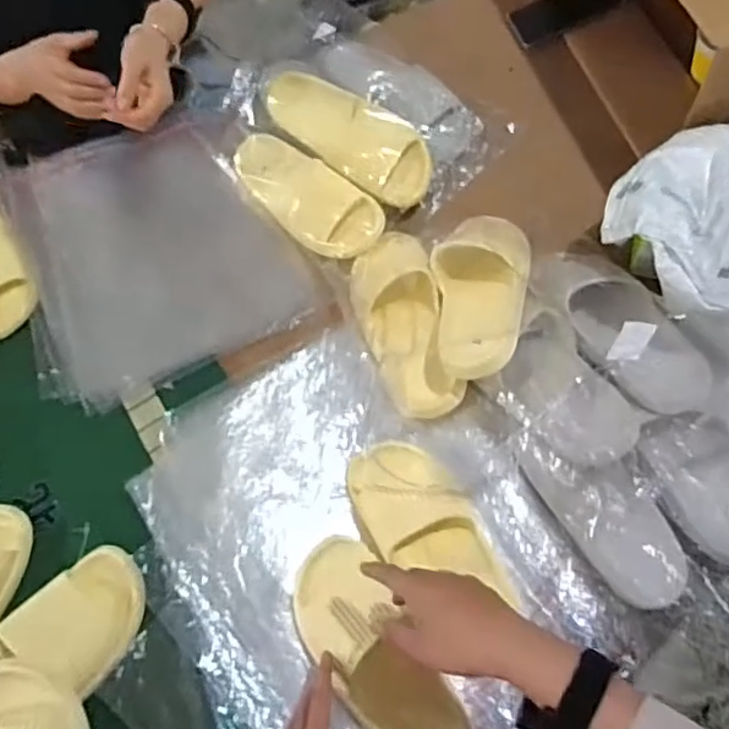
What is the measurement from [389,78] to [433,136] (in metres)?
0.094

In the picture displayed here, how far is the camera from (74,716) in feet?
2.154

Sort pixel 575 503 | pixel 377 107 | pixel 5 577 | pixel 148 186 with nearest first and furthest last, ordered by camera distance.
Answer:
1. pixel 575 503
2. pixel 5 577
3. pixel 377 107
4. pixel 148 186

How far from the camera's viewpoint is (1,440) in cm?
85.6

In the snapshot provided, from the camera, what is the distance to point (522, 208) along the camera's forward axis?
0.824 m

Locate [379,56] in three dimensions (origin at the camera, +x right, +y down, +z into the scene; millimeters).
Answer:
(22, -403, 875)

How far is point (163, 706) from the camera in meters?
0.677

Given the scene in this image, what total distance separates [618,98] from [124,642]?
0.894 metres

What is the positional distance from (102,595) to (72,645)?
2.05 inches

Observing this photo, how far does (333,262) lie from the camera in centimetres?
83.4

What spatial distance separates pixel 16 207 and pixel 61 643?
54.2 cm

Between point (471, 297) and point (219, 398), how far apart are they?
0.311m

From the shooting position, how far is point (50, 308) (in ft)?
2.831

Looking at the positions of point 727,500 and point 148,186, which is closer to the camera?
point 727,500

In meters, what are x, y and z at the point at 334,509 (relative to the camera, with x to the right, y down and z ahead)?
(-0.029, 0.152, 0.733)

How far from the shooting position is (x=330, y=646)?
0.648 metres

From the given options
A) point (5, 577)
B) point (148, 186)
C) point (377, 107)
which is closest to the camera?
point (5, 577)

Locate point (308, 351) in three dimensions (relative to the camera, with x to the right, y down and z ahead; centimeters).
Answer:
(-6.3, -1.6, 81.1)

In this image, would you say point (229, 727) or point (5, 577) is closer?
point (229, 727)

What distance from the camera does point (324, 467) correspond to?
2.460 feet

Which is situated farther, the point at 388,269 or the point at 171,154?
the point at 171,154

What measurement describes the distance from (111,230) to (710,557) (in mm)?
809

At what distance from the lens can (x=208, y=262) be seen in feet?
2.986
